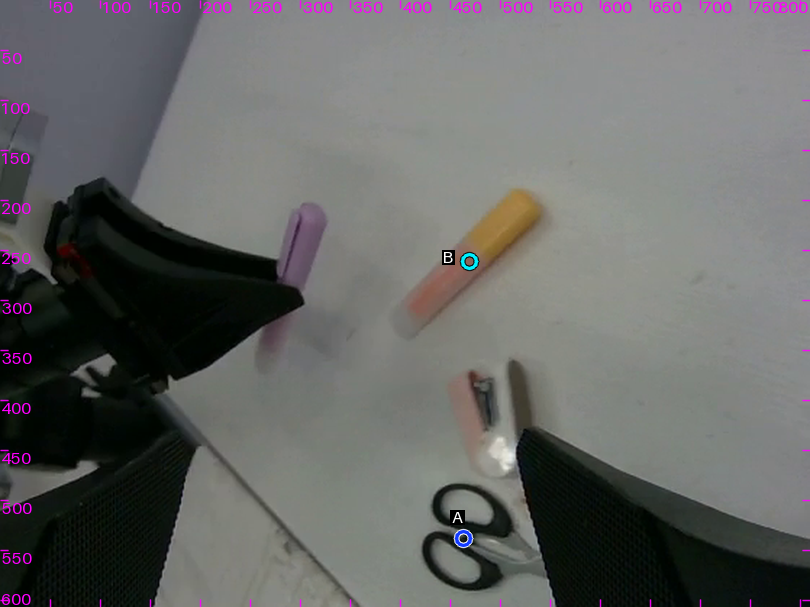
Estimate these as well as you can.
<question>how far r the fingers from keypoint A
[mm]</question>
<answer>Approximately 211 mm.</answer>
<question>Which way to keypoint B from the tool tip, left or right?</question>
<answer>Right.</answer>
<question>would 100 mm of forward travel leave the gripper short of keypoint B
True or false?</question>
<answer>True.</answer>
